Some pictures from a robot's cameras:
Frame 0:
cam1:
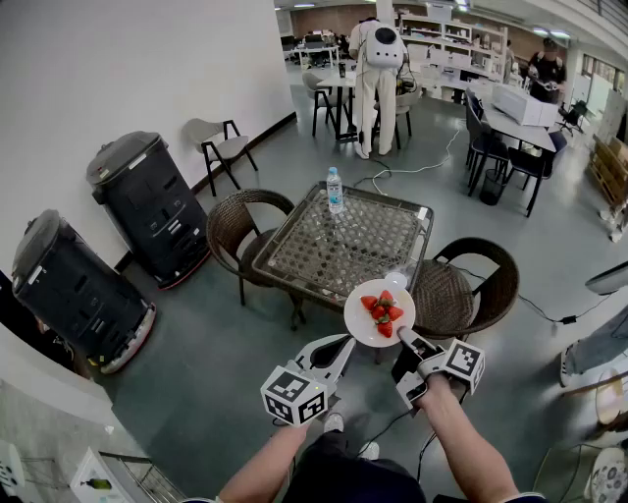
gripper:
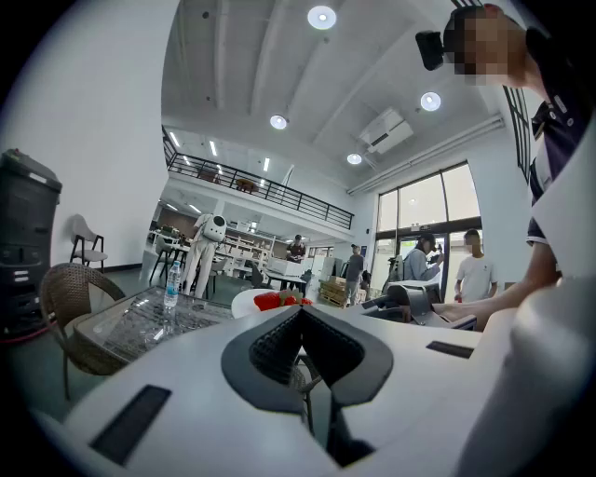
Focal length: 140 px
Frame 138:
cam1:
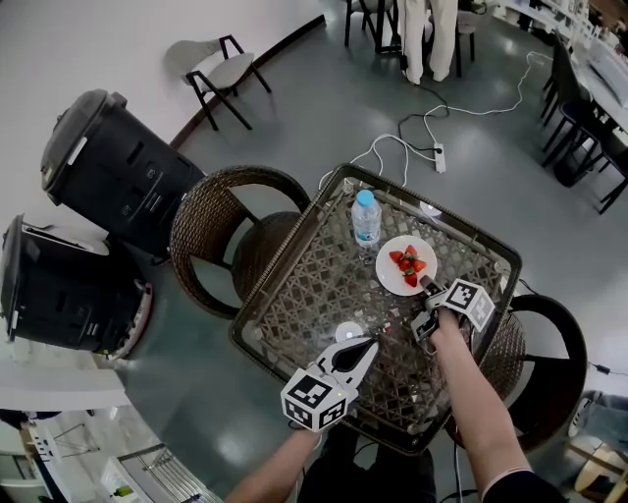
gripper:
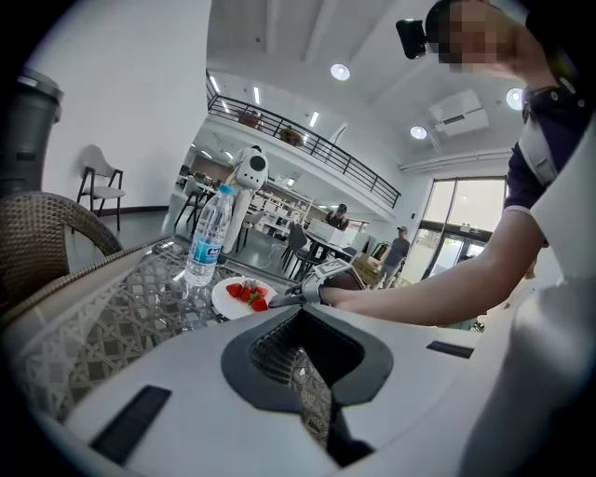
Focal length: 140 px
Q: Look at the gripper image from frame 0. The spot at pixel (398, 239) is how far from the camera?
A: Roughly 3.87 m from the viewpoint.
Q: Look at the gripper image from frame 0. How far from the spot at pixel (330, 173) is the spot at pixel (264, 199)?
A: About 3.02 m, straight-line.
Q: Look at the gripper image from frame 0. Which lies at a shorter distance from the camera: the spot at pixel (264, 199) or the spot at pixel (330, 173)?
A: Should be the spot at pixel (264, 199).
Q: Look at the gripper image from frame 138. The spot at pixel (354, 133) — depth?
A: About 4.16 m from the camera.
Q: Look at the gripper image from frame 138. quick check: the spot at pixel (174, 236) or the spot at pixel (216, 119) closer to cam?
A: The spot at pixel (174, 236) is closest.
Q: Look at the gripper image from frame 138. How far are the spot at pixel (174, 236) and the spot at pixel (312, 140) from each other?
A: That's roughly 4.76 m.
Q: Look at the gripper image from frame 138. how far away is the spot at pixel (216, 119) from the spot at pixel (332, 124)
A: Roughly 4.11 m in a straight line.
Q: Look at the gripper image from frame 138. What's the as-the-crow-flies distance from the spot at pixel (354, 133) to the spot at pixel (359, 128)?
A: Around 0.28 m, point to point.
